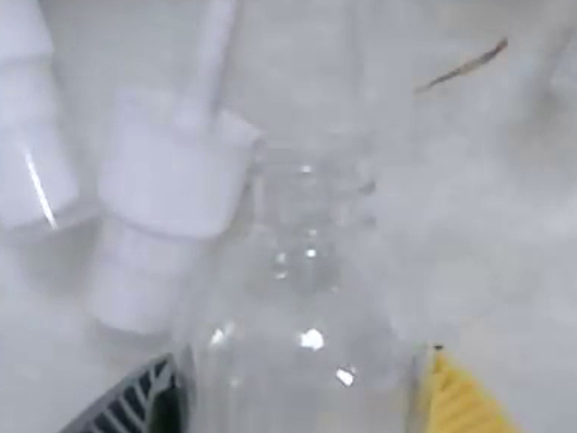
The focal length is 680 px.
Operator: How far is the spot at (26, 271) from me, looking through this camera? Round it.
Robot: 5 inches
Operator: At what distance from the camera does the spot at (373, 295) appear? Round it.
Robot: 5 inches
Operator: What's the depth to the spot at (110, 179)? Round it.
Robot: 4 inches
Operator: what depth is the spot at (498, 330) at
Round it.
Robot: 5 inches
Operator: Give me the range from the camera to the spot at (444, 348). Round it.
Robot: 5 inches
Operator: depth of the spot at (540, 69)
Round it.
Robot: 5 inches
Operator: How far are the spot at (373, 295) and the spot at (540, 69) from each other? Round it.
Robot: 2 inches
